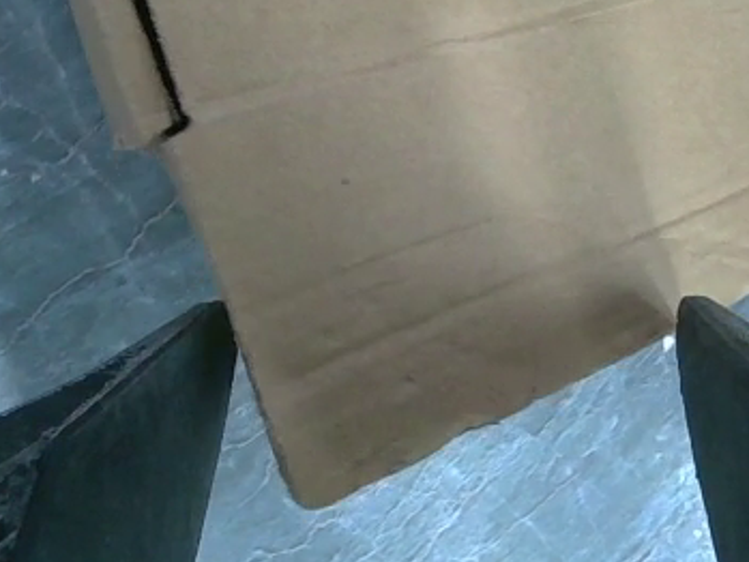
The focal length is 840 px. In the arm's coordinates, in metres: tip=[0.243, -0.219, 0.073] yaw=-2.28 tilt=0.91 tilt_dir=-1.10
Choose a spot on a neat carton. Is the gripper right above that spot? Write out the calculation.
Neat carton: pixel (522, 22)
Going straight down, the gripper lands at: (444, 316)
Gap right in the image: about 0.010 m
Gap up in the image: about 0.051 m
Image right, in the arm's axes = (cos(yaw), sin(yaw)) = (cos(-2.28), sin(-2.28)) = (-0.651, -0.759)
Image up, in the arm's axes = (-sin(yaw), cos(yaw)) = (0.759, -0.651)
Move = gap right * image right + gap up * image up = 0.010 * (-0.651, -0.759) + 0.051 * (0.759, -0.651) = (0.032, -0.041) m
Goal = tip + move = (0.243, -0.219) + (0.032, -0.041) = (0.275, -0.260) m
Distance to move = sqrt(0.032^2 + (-0.041)^2) = 0.052 m
Lined up (within 0.02 m)? 0.052 >= 0.02, so no
